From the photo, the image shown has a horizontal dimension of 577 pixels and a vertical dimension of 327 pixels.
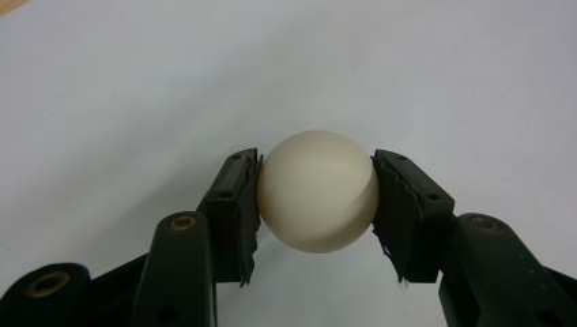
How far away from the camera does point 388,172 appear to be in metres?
0.088

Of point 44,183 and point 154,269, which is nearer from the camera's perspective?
point 154,269

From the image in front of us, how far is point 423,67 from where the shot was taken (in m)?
0.189

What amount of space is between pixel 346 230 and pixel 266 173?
2.9 cm

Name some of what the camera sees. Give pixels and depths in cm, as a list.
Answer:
- cream ball (316, 191): 8.3 cm

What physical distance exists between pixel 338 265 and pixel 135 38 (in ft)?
0.574

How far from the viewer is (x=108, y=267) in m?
0.145

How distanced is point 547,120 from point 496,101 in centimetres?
3.6

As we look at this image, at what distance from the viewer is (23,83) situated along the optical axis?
0.534 feet

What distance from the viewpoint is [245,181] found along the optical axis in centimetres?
8.5

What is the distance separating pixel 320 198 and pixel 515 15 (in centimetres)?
22.6

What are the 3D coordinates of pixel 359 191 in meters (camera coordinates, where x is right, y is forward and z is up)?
(0.021, 0.087, -0.008)

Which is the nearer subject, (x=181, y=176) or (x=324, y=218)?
(x=324, y=218)

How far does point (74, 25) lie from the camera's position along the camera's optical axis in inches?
6.84

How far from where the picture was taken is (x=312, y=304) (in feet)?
0.491

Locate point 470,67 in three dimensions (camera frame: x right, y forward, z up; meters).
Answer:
(0.119, 0.193, 0.063)

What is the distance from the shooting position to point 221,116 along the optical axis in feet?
0.554

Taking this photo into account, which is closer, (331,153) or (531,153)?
(331,153)
